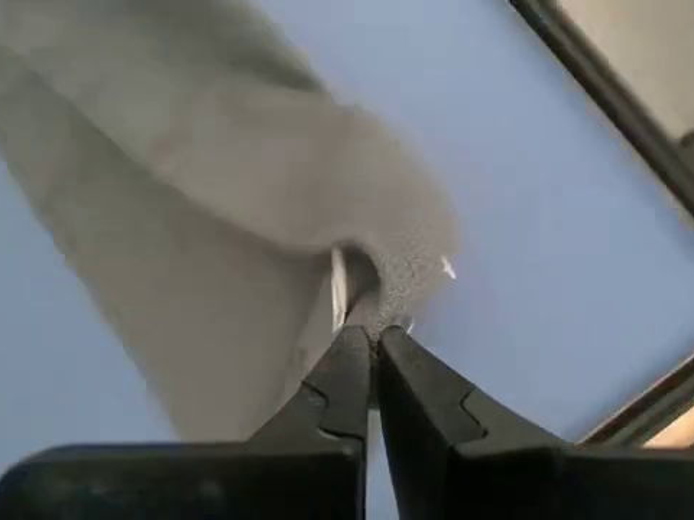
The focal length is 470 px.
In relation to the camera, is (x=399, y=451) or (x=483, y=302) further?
(x=483, y=302)

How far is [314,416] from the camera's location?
0.064 meters

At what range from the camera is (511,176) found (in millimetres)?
418

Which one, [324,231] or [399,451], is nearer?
[399,451]

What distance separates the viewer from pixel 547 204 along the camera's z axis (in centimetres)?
41.6

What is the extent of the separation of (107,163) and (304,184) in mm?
181

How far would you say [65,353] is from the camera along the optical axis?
408 mm

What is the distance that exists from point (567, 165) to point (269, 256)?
272mm

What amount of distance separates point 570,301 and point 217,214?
306mm

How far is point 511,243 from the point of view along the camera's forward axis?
1.349 ft

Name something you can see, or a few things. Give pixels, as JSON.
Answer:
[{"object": "white tag", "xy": [337, 286]}]

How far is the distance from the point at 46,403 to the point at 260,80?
34.2 centimetres

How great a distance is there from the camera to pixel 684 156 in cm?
40.5

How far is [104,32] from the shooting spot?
15.78 inches

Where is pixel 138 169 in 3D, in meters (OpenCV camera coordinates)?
(-0.181, -0.078, 0.399)

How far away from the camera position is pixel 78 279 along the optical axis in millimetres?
411

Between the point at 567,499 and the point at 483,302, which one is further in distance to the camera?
the point at 483,302

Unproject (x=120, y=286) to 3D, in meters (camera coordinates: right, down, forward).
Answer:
(-0.198, 0.023, 0.402)
